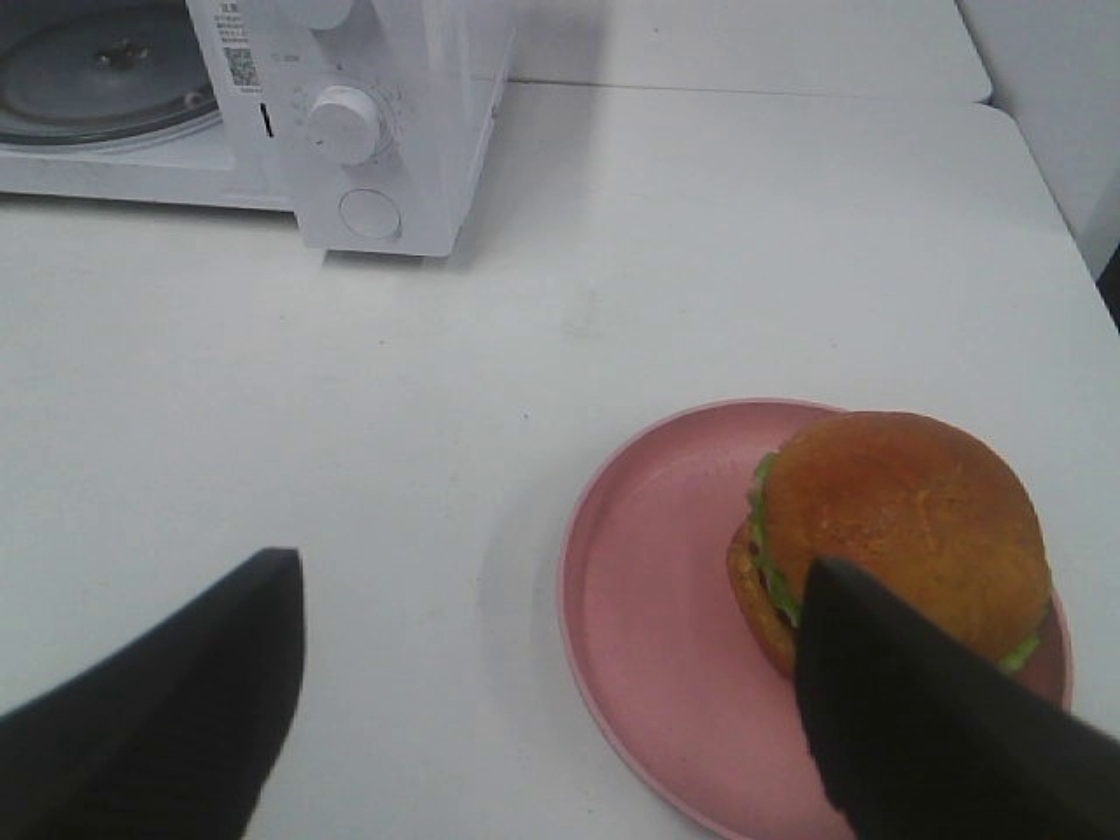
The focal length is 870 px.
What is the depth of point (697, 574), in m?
0.39
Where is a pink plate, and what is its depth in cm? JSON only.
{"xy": [658, 613], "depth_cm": 37.3}
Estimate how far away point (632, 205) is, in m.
0.59
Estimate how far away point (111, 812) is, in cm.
6.2
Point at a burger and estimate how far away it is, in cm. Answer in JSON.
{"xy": [893, 525], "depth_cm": 29.5}
